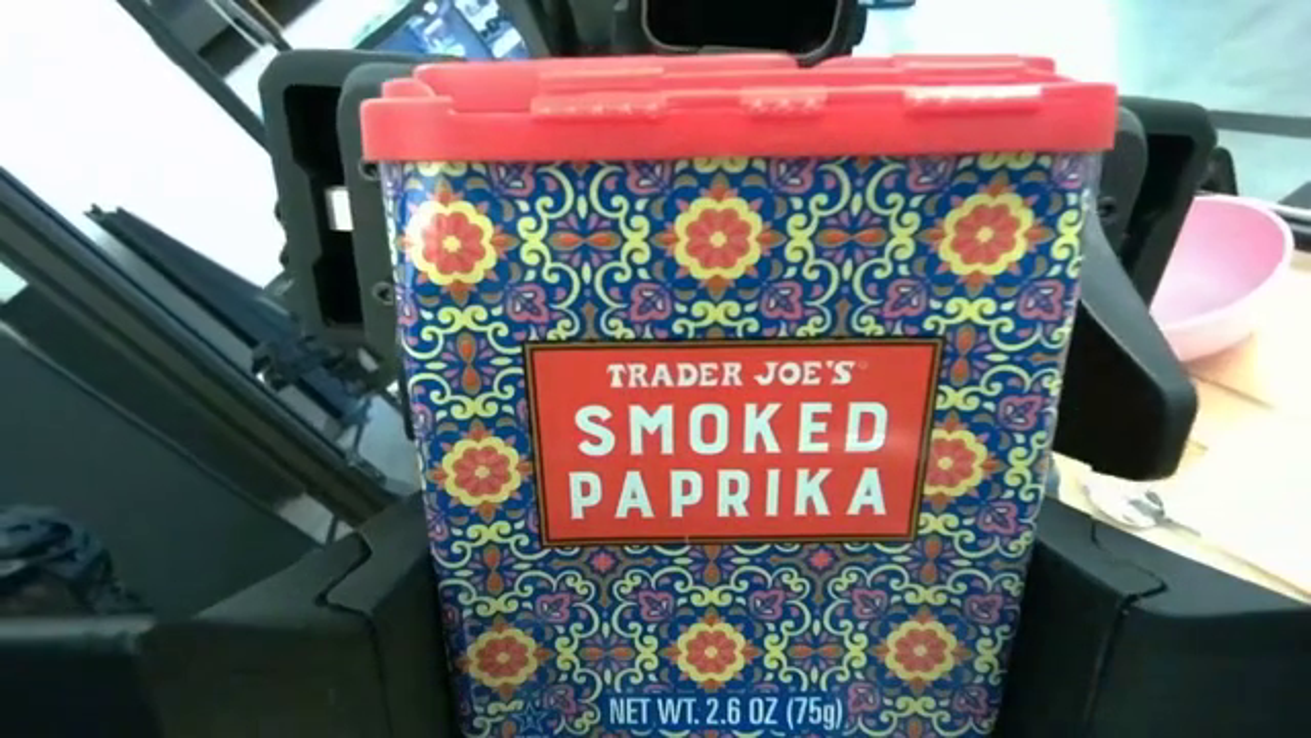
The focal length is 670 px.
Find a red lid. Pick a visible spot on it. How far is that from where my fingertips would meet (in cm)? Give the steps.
Where the fingertips would meet: at (716, 480), depth ≈ 10.9 cm
Red lid: at (629, 105), depth ≈ 5.5 cm
Forward = object depth − fingertip depth = 5.5 − 10.9 = -5.4 cm
Right of the fingertips ≈ -1.2 cm
Down from the fingertips ≈ -4.0 cm
Total distance = √(forward² + right² + down²) = √((-5.4)² + (-1.2)² + (-4.0)²) = 6.8 cm
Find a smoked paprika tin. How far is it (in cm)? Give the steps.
Pixel: (740, 247)
Opposite edges: (410, 395), (1058, 395)
Size in pixels = 1058 − 410 = 648 px
Real size ≈ 6.1 cm
Distance = focal length × real size / size in pixels = 670 × 6.1 / 648 = 6.3 cm
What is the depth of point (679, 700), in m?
0.075
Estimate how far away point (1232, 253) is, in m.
0.502
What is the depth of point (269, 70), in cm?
12.8
